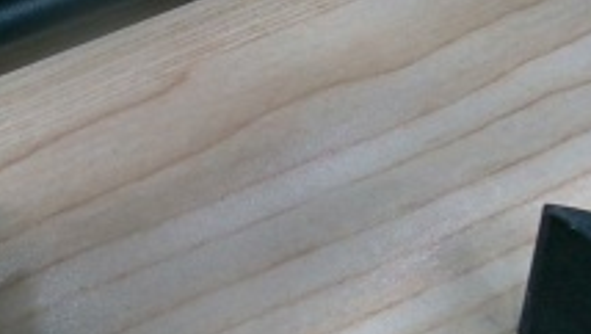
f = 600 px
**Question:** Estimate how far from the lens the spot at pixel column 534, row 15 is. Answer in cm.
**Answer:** 14 cm

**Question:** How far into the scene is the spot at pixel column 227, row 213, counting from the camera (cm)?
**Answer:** 11 cm

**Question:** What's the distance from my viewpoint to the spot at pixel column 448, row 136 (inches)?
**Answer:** 5 in

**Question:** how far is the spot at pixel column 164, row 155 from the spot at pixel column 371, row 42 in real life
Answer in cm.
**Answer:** 5 cm

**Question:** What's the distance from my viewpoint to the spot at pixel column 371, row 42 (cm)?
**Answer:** 13 cm

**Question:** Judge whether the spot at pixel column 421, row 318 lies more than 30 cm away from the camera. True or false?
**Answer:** false

